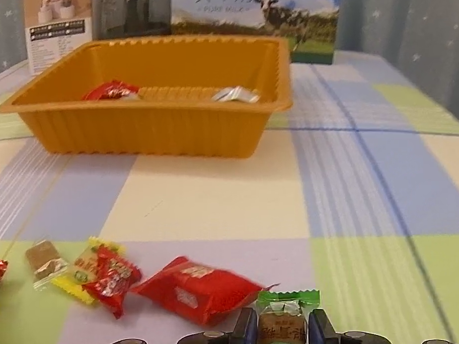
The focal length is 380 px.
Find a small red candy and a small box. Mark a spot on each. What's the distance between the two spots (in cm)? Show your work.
Small red candy: pixel (198, 292), depth ≈ 18.0 cm
Small box: pixel (61, 1), depth ≈ 46.4 cm
Gap in the image plane ≈ 52.9 cm
Depth gap = 46.4 − 18.0 = 28.4 cm
Total distance = √(gap in the image plane² + depth gap²) = √(52.9² + 28.4²) = 60.0 cm
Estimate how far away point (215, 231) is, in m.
0.256
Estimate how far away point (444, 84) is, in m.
0.825
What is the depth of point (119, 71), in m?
0.427
